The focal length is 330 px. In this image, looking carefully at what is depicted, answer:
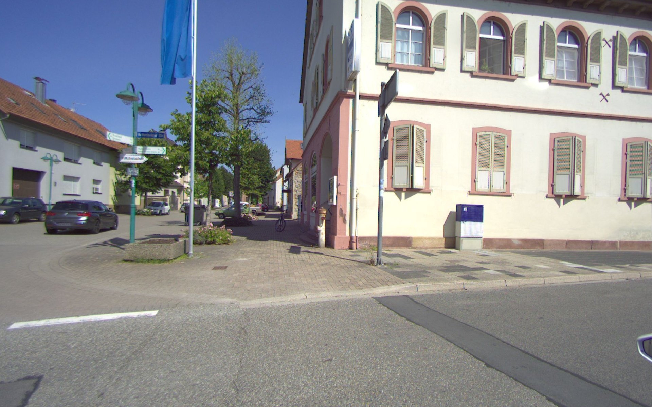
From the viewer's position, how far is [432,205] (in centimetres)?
1065

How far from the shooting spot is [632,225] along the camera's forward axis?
12.0m

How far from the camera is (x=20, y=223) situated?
53.9ft

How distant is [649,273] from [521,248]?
305cm

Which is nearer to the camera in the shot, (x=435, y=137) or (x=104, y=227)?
(x=435, y=137)

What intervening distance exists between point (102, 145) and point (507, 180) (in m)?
37.5

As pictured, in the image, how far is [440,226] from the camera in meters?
10.7

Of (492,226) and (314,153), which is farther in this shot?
(314,153)

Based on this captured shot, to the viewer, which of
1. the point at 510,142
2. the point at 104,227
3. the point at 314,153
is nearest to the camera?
the point at 510,142

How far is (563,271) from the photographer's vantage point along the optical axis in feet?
24.2

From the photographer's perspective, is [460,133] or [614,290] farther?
[460,133]

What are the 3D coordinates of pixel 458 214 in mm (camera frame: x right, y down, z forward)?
(4007, 249, 10317)

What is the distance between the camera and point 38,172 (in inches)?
1008

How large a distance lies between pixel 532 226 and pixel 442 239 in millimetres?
3296

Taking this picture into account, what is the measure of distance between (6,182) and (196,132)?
20.5 meters

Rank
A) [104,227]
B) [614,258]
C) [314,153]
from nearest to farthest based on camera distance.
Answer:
1. [614,258]
2. [314,153]
3. [104,227]

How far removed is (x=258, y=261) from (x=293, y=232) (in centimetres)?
706

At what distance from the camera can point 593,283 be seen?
667cm

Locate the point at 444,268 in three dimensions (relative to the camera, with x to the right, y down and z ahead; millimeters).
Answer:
(2442, 1274, 7043)

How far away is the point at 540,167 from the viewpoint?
11295 mm

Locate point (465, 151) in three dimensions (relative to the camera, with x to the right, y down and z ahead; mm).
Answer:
(4419, -1683, 10808)

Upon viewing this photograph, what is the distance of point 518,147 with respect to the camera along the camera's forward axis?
11182mm

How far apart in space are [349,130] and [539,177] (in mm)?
6720
